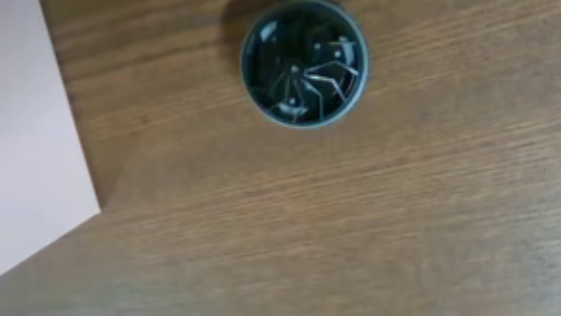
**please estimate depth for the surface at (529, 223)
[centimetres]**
27.8

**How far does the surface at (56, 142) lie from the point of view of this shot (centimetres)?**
30.1

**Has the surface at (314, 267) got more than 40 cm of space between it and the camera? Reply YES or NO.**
NO

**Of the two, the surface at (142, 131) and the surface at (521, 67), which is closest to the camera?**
surface at (521, 67)

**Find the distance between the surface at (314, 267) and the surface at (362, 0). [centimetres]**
12.6

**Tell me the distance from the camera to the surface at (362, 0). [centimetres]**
27.0

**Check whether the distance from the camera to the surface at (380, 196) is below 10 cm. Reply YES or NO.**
NO

